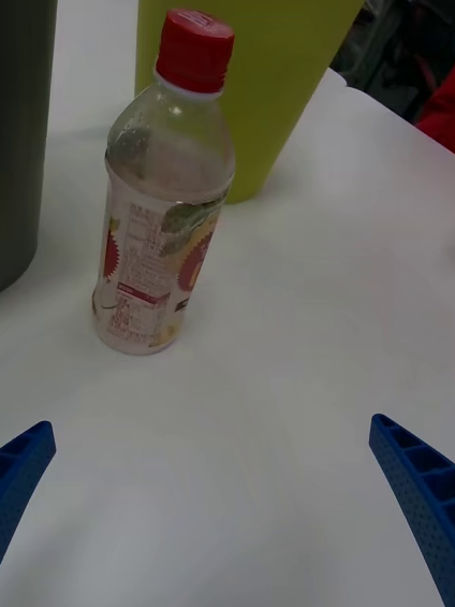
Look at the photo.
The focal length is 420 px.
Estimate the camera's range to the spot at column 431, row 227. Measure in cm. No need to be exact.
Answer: 56 cm.
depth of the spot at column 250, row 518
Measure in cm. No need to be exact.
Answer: 26 cm.
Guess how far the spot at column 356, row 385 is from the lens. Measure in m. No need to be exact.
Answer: 0.35 m.
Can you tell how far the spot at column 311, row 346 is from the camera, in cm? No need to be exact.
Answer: 37 cm.
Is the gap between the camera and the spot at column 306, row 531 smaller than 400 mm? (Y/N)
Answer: Y.
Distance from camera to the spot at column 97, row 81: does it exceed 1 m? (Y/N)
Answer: N.
